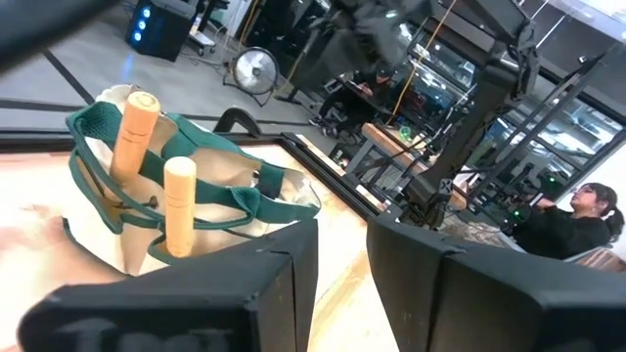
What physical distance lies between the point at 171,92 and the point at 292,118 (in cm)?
183.1

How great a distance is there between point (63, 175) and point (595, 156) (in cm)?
527.7

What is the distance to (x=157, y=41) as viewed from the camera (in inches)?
118.90

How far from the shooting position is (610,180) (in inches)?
151.97

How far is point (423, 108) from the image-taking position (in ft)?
15.200

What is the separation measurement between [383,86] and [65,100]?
382.5cm

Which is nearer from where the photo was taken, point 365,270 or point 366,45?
point 366,45

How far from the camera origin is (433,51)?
4826mm

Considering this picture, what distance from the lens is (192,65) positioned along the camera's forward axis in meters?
3.587

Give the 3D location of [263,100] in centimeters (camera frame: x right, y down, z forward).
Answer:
(-66.8, -102.9, 412.6)

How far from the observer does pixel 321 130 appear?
459.4 cm

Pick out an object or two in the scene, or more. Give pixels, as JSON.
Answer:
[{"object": "person", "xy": [566, 220]}]

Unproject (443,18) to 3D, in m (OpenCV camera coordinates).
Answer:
(1.907, -2.389, 4.659)

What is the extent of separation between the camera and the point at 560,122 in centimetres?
420.5

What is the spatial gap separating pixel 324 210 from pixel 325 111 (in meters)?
4.326

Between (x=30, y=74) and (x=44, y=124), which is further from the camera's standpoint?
(x=30, y=74)

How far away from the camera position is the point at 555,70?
13.433 ft

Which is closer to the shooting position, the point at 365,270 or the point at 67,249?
the point at 67,249
